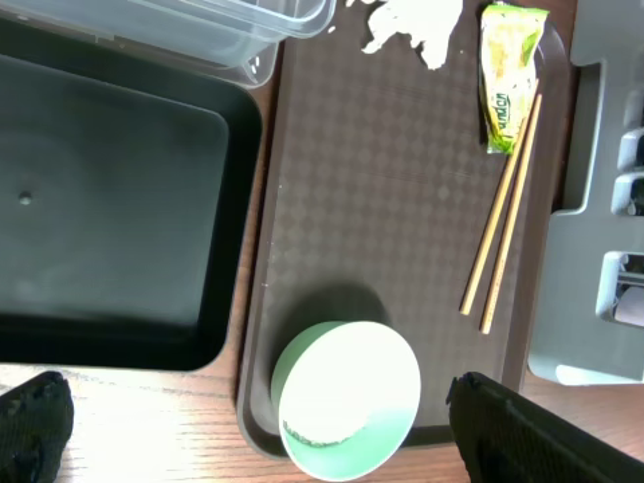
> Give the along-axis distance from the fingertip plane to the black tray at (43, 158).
Along where the gripper points, the separation between its tips and the black tray at (43, 158) is 7.8 in.
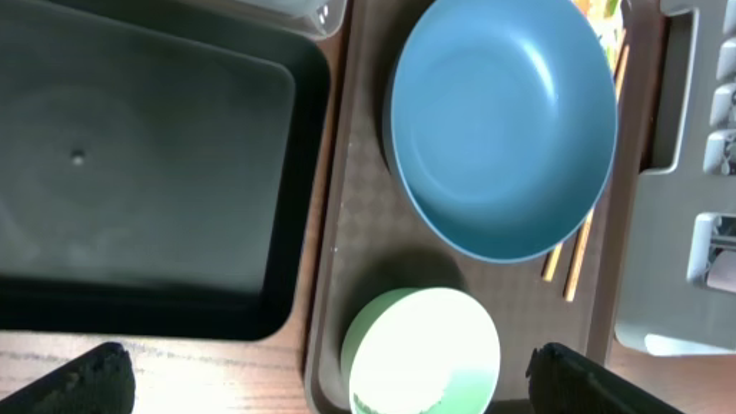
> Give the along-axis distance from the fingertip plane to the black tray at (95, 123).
Along where the gripper points, the separation between its tips and the black tray at (95, 123) is 7.7 in.
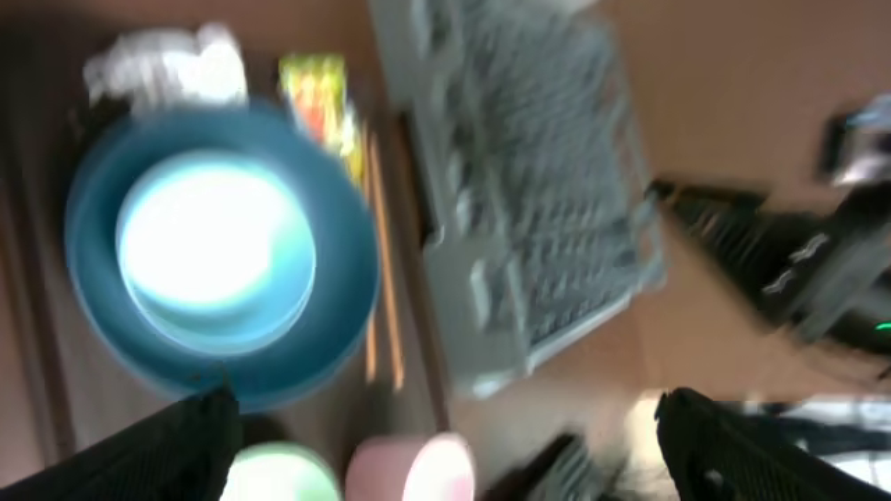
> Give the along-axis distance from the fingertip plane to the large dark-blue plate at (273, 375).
Along where the gripper points, the separation between its tips and the large dark-blue plate at (273, 375) is 6.8 in.
